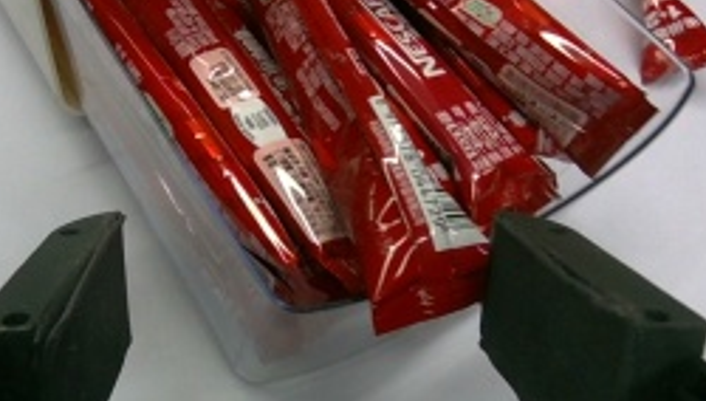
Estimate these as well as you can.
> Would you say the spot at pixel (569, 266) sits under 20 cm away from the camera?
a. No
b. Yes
b.
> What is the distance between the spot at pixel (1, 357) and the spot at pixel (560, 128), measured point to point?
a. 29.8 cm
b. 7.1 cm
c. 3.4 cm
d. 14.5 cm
d.
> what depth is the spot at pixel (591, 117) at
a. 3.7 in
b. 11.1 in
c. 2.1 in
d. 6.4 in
d.
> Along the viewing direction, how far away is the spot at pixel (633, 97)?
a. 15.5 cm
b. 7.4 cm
a.
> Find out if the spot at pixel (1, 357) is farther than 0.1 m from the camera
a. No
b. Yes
a.
